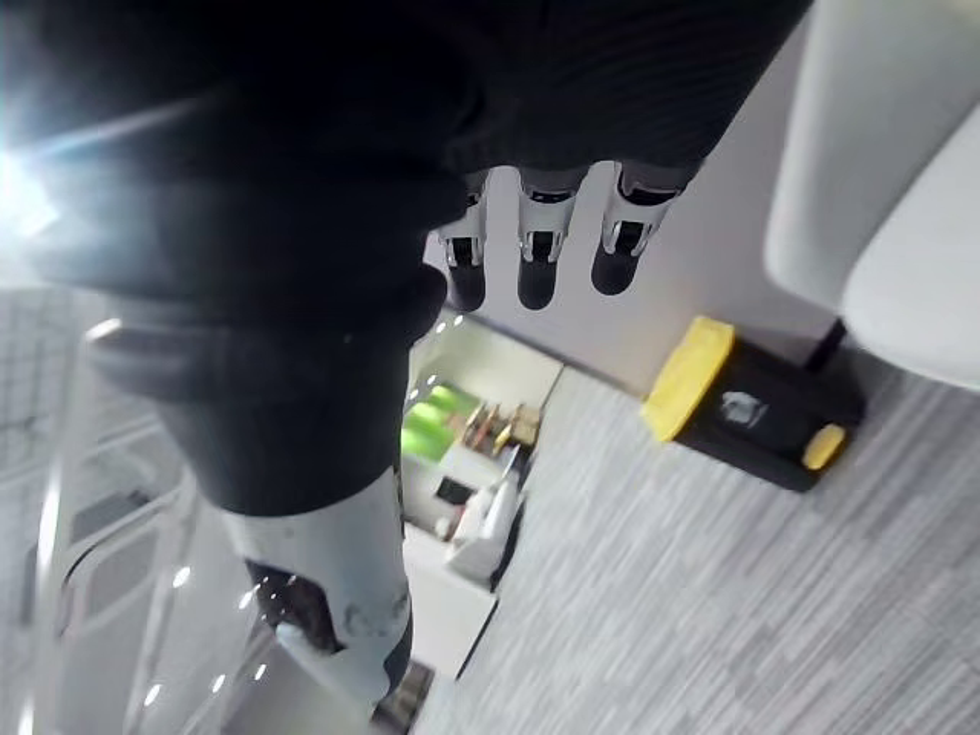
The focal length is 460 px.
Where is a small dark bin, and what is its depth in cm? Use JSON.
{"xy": [726, 398], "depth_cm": 116.1}
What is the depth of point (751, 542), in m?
1.317
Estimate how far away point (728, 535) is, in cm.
143.9
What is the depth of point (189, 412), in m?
0.053
